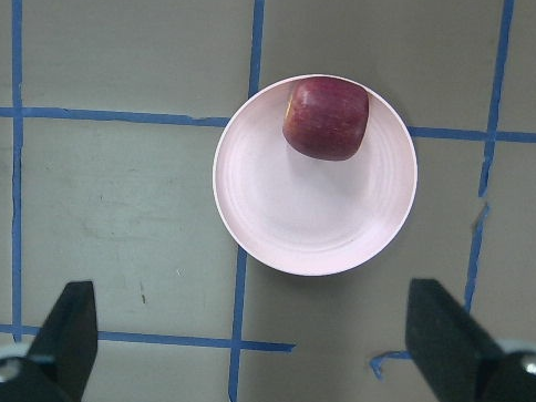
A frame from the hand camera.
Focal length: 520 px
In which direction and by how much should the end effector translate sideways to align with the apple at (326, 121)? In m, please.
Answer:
Estimate: 0.078 meters to the right.
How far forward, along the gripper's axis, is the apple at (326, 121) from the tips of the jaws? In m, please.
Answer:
Roughly 0.295 meters ahead of the tips.
